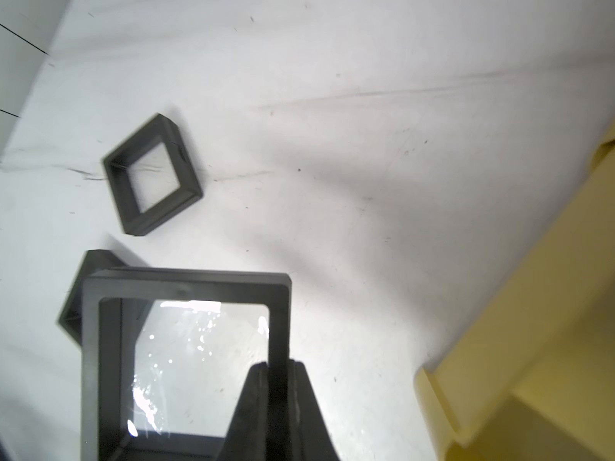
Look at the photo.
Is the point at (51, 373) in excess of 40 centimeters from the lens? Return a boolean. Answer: false
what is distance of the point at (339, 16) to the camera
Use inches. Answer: It's 7.3 inches away.
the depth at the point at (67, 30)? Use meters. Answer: Somewhere near 0.244 meters.
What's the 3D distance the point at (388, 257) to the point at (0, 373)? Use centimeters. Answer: Estimated: 38.5 centimeters.
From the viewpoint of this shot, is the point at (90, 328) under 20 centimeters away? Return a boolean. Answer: true
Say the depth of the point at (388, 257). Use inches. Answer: It's roughly 6.6 inches from the lens.
